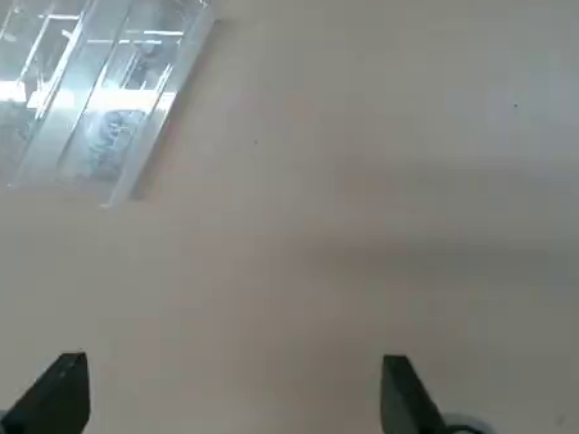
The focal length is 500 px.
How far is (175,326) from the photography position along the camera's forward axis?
23.05 inches

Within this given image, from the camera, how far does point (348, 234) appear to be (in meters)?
0.572

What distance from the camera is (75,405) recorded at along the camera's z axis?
0.134 m

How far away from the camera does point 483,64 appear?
1.786ft

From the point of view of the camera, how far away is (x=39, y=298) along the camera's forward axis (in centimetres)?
57.6

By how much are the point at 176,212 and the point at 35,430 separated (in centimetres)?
46.2

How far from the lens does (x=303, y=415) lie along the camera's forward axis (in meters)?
0.605

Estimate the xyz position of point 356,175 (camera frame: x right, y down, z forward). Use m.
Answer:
(0.074, -0.047, 0.561)

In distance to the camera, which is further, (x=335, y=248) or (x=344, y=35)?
(x=335, y=248)

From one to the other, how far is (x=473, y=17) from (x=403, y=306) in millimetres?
328

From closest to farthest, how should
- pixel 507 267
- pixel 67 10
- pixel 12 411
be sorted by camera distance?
pixel 12 411
pixel 67 10
pixel 507 267

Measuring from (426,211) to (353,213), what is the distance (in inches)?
3.24

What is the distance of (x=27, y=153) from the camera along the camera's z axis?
546mm

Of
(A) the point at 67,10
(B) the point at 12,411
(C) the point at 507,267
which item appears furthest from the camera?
(C) the point at 507,267

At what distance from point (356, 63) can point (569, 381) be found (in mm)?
446

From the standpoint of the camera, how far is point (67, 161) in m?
0.550

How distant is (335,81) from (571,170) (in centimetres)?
28.1

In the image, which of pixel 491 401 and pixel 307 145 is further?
pixel 491 401

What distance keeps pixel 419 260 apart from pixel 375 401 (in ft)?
0.583

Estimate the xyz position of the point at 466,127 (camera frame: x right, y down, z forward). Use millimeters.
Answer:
(195, -99, 555)

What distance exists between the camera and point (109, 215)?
22.13 inches

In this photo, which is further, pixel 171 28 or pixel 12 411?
pixel 171 28

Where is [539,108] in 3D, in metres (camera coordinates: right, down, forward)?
(0.274, -0.119, 0.554)
